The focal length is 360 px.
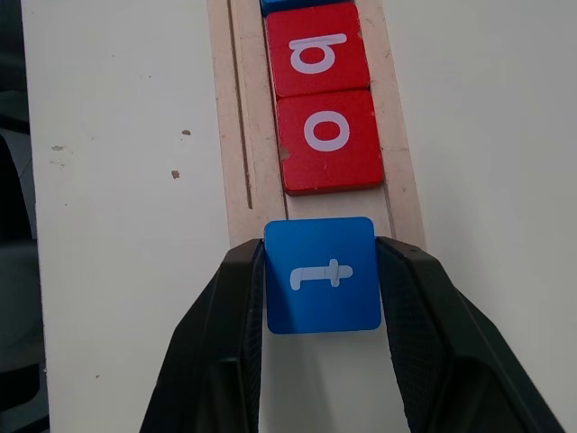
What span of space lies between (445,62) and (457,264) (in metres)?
0.070

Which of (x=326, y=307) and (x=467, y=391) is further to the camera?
(x=326, y=307)

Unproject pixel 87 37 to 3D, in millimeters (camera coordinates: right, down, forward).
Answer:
(-73, -67, 132)

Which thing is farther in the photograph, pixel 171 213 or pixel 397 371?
pixel 171 213

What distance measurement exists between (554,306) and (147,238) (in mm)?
137

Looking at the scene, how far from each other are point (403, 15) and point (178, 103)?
0.279ft

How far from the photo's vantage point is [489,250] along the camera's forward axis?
117mm

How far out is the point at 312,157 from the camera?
0.109 m

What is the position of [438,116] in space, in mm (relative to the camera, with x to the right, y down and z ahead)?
(53, -34, 121)

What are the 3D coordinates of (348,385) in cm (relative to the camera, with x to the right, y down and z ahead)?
(2.0, 5.3, 11.1)

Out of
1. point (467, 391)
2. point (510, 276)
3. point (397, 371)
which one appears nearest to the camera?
point (467, 391)

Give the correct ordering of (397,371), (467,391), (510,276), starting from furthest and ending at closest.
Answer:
(510,276)
(397,371)
(467,391)

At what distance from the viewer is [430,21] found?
0.409ft

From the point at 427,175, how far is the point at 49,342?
140mm

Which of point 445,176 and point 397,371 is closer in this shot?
point 397,371

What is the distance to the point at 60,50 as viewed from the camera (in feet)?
0.433

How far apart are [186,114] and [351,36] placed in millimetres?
61

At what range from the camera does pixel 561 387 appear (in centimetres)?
11.3

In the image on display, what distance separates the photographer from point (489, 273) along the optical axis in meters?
0.117

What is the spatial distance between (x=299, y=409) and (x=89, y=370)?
7.1 cm

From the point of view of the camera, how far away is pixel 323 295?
0.307 ft

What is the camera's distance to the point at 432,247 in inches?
4.59

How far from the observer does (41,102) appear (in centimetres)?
13.0
